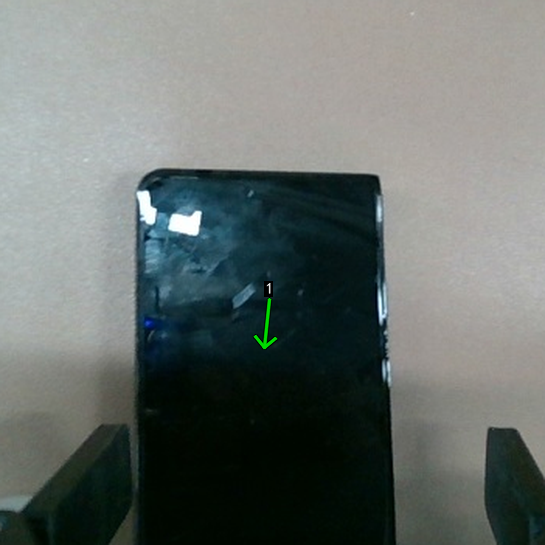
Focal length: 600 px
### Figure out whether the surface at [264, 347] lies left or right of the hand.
left

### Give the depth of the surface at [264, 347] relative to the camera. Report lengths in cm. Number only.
15.2

